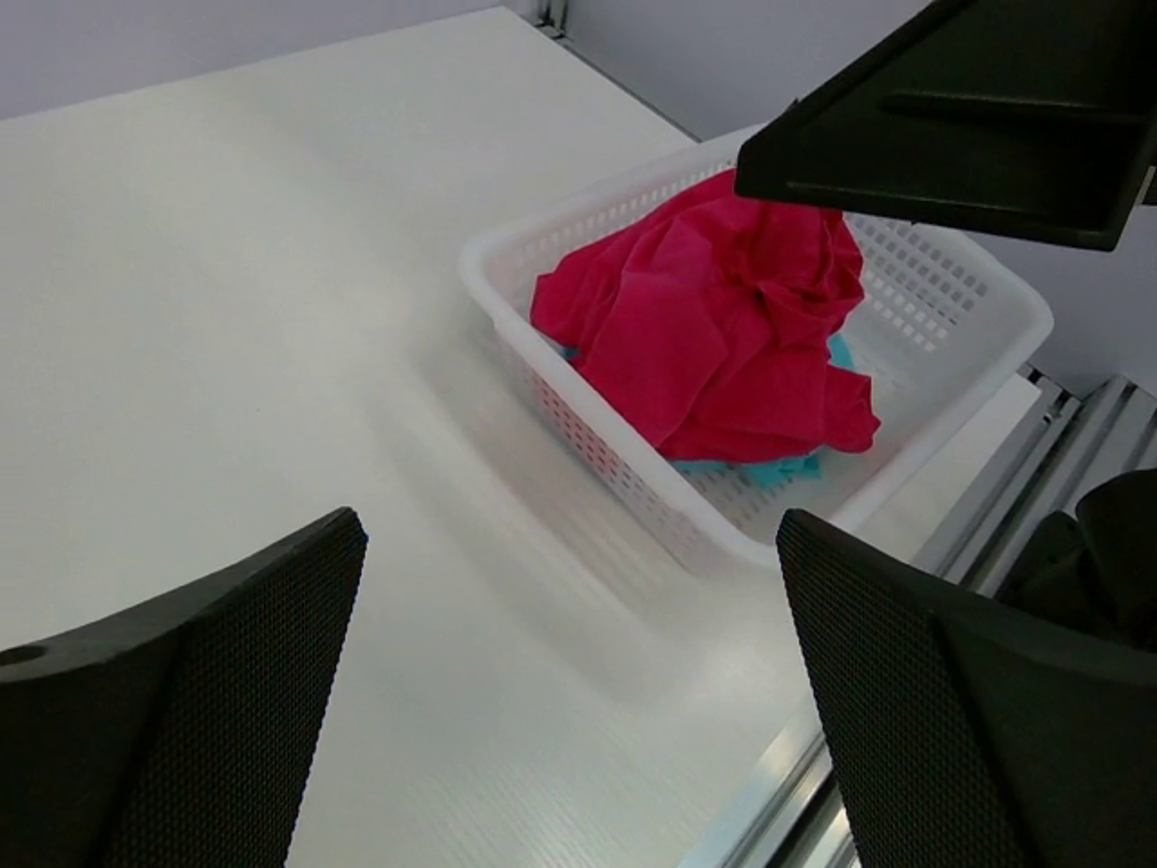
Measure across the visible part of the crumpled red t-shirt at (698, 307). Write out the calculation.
Real span ≈ 17.4 cm
Opposite edges: (686, 189), (714, 461)
Span in the image = sqrt((714 - 686)^2 + (461 - 189)^2) = 273 px
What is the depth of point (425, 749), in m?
0.345
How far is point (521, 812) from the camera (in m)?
0.337
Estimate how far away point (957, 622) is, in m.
0.088
